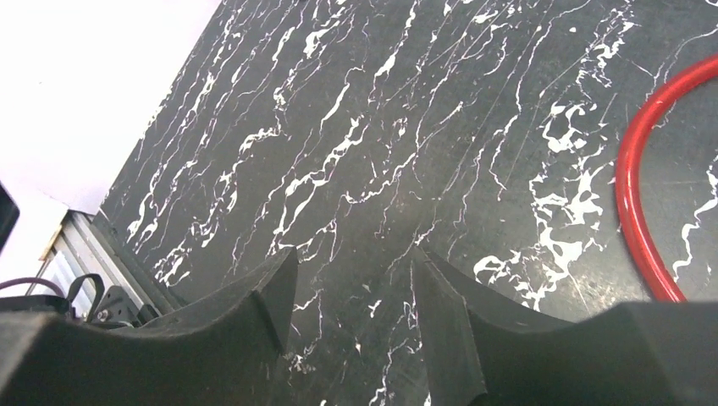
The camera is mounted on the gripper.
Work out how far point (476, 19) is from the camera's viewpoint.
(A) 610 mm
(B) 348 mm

(B) 348 mm

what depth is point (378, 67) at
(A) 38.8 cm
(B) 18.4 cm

(A) 38.8 cm

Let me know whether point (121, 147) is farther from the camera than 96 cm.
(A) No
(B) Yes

(A) No

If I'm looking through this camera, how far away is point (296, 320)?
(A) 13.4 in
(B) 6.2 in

(A) 13.4 in

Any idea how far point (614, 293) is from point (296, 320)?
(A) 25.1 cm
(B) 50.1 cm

(A) 25.1 cm

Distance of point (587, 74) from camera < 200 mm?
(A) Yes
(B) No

(B) No

